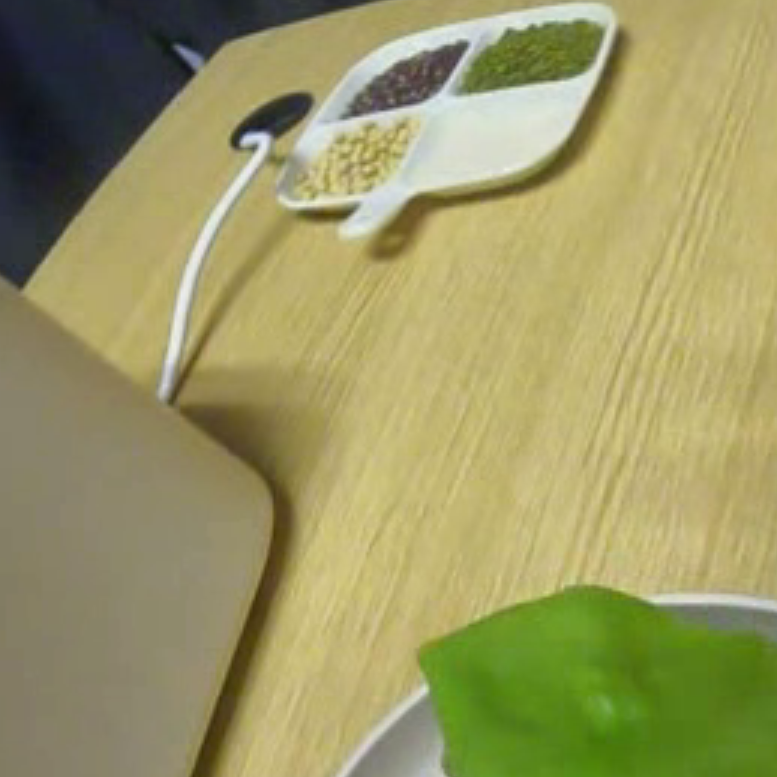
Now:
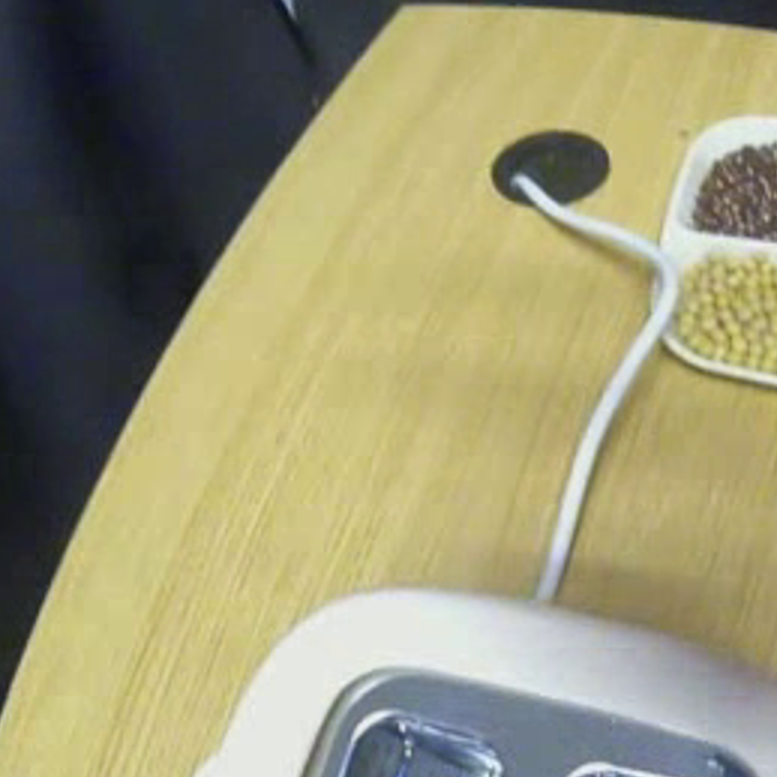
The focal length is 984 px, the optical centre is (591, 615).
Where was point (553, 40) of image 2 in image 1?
[314, 33]
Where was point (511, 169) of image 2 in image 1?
[248, 129]
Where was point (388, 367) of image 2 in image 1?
[128, 278]
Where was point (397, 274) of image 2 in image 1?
[154, 217]
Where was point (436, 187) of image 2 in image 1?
[197, 154]
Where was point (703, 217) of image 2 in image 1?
[346, 113]
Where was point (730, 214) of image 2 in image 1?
[365, 105]
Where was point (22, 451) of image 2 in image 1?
hidden
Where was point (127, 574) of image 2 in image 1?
out of view
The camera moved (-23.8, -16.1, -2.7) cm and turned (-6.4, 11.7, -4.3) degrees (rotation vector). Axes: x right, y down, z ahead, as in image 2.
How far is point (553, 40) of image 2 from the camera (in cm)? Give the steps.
Same point in image 1: (314, 33)
Lens distortion: too large to triangulate
Depth by eye ≈ 48.1 cm
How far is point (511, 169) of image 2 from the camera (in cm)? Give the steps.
Same point in image 1: (248, 129)
Lens distortion: too large to triangulate
Depth by eye ≈ 44.4 cm
